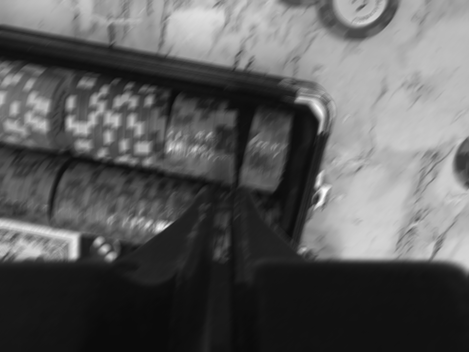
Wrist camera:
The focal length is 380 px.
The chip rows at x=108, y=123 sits 6 cm from the gripper's fingertips.
